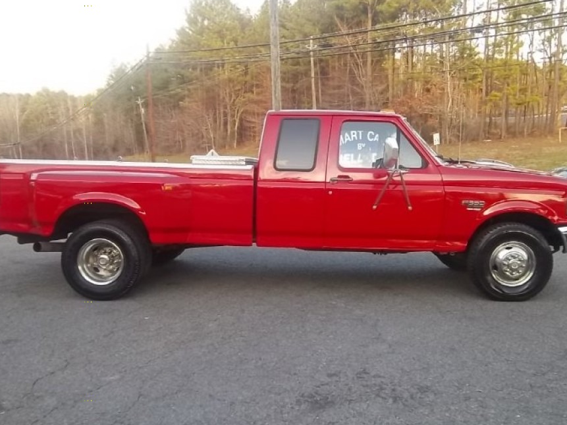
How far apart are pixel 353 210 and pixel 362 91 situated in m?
44.0

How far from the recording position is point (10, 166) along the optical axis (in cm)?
539

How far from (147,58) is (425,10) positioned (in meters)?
23.8

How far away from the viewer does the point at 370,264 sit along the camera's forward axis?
6.98 meters

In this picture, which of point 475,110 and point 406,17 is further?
point 475,110

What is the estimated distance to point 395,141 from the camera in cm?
522

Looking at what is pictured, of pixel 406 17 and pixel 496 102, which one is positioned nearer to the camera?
pixel 406 17

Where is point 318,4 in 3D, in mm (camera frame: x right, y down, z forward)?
(2999, -17799, 43241)

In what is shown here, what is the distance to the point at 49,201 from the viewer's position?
5278mm

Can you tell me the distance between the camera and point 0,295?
5.58 metres

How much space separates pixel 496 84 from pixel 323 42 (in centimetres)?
1986

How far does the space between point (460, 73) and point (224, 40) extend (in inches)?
909

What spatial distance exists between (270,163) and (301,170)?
341mm

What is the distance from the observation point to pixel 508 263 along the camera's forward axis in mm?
5236

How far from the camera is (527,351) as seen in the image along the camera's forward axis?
396 cm

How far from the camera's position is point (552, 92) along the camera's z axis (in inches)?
1836

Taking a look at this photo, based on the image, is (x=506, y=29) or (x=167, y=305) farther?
(x=506, y=29)

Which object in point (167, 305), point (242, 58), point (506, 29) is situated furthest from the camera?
point (506, 29)

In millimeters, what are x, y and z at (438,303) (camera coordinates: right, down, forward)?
(1638, 962, 5219)

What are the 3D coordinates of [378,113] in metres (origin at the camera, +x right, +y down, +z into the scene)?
(1.04, -1.08, 5.49)

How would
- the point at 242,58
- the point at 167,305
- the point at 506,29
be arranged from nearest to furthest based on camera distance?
the point at 167,305 → the point at 242,58 → the point at 506,29

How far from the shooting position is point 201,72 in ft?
190

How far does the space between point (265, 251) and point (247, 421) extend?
5.04 metres
